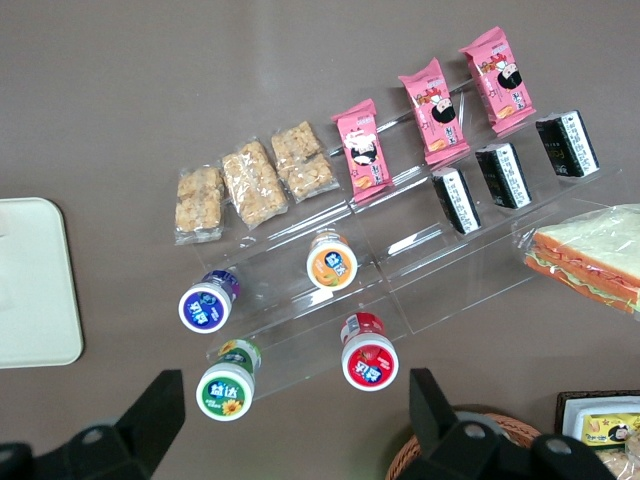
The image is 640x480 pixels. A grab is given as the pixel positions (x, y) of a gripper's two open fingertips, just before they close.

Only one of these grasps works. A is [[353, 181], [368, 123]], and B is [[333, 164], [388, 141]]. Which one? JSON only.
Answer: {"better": "B", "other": "too_narrow"}

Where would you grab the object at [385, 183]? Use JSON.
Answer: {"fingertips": [[337, 160], [385, 146]]}

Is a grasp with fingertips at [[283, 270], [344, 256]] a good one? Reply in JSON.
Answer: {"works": false, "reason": "finger_hits_object"}

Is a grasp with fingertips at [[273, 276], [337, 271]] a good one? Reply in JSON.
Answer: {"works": false, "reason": "finger_hits_object"}

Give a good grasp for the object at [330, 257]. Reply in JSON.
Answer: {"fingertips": [[299, 263], [363, 257]]}

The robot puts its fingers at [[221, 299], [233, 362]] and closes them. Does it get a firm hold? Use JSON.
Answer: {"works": false, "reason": "finger_hits_object"}

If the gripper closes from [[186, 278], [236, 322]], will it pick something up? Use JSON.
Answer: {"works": true}

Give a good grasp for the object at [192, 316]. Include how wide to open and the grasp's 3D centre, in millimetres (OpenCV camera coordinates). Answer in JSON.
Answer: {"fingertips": [[187, 279], [236, 321]], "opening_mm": 76, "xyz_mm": [-133, 71, 456]}

